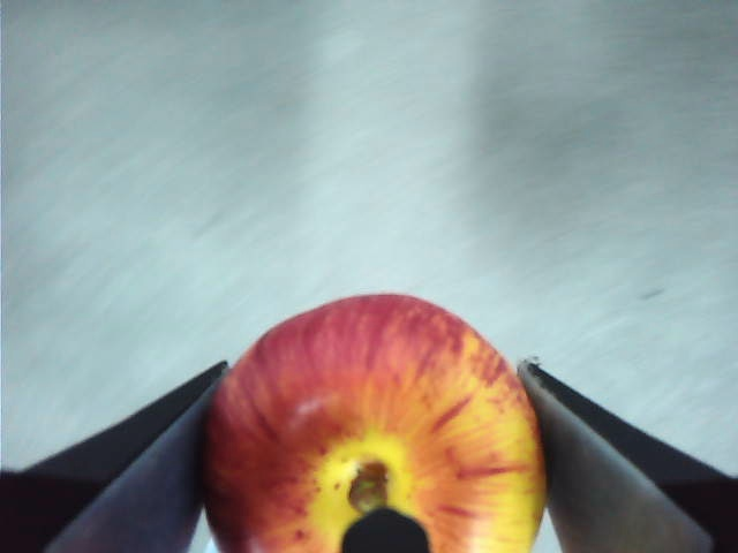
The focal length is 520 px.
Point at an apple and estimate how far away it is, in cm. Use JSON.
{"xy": [373, 402], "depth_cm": 9.3}
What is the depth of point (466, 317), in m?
0.29
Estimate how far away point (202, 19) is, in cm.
29.3
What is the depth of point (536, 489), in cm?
10.0
